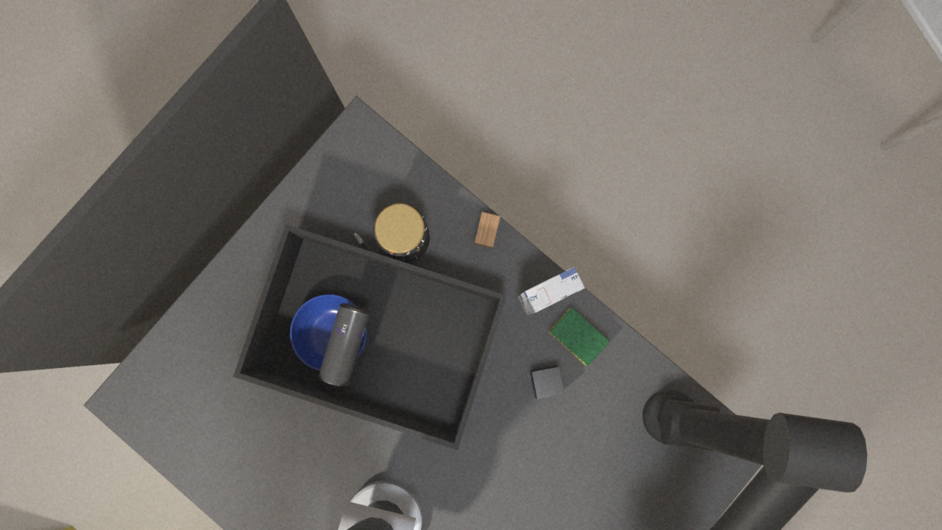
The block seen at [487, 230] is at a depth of 1.40 m.
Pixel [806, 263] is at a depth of 2.34 m.
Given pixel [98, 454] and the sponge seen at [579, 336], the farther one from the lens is pixel [98, 454].
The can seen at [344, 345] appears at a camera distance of 1.32 m.
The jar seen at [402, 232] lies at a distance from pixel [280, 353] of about 0.33 m.
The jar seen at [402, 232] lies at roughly 1.30 m from the camera.
